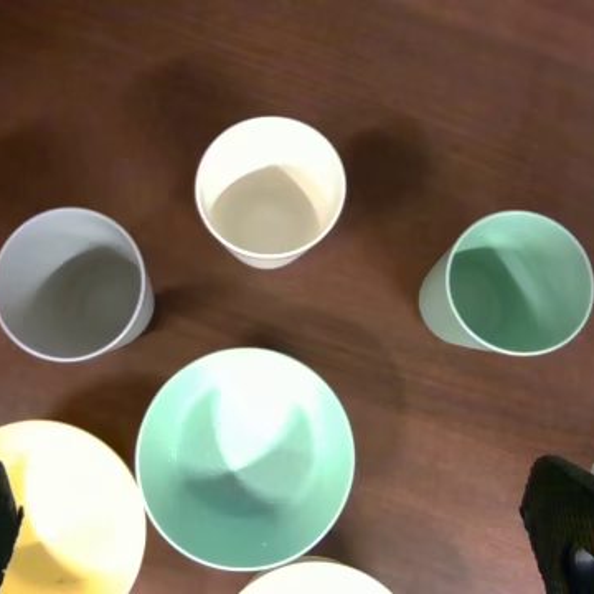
Q1. Toward the yellow bowl at (81, 538): must the green cup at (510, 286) shift left or right in the frame?
A. right
B. left
A1. B

Q2. Is the gripper's fingertip position short of the yellow bowl at (81, 538) after moving 330 mm forward?
A. Yes
B. No
A2. B

Q3. is the yellow bowl at (81, 538) down or up from the green cup in the frame
A. down
B. up
A3. A

Q4. Does moving the gripper forward 600 mm result in the fingertips stopping short of the green cup?
A. No
B. Yes
A4. A

